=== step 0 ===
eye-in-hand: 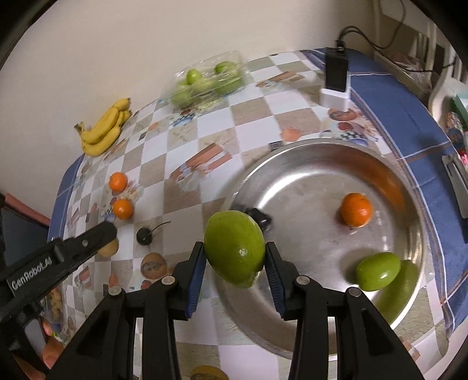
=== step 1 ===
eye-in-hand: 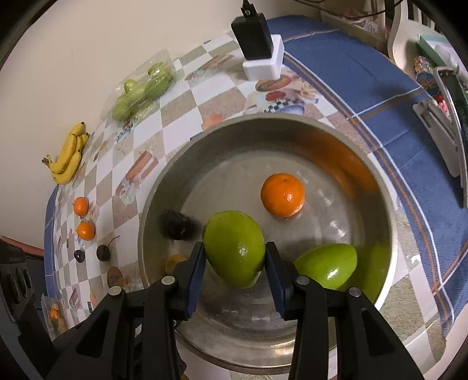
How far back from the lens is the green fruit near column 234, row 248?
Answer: about 10.1 cm
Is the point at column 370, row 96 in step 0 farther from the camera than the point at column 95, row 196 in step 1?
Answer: no
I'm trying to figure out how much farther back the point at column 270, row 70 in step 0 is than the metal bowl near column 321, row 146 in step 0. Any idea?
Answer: about 14.2 cm
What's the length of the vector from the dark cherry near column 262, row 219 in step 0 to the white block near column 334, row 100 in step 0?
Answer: about 22.4 cm
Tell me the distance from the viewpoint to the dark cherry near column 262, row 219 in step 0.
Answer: about 18.5 cm
